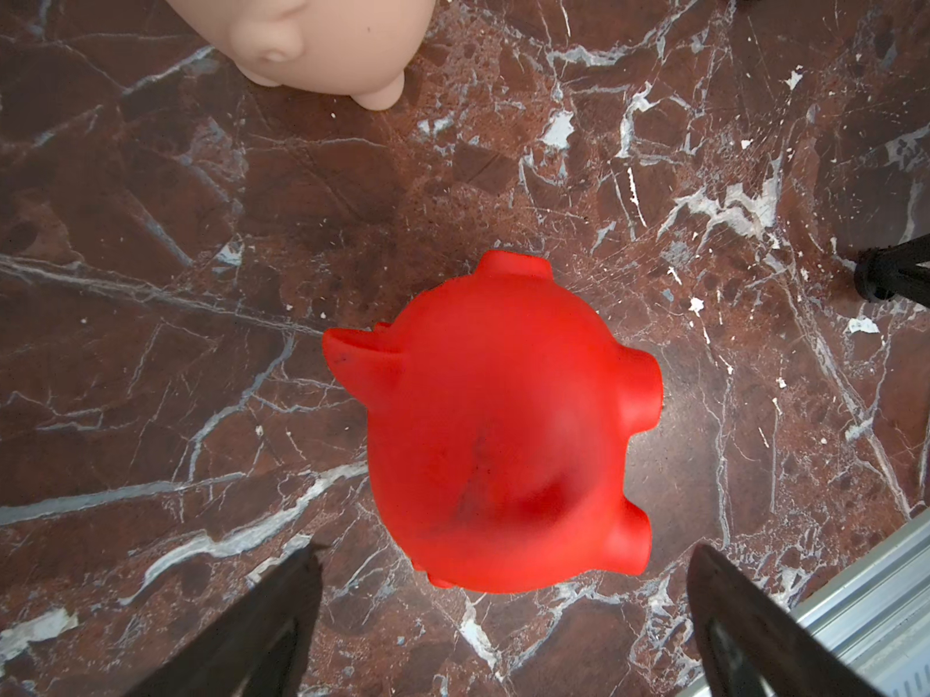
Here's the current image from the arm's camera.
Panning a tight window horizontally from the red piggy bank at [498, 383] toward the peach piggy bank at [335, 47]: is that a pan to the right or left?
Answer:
left
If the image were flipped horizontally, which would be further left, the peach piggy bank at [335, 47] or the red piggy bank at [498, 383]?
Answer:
the red piggy bank
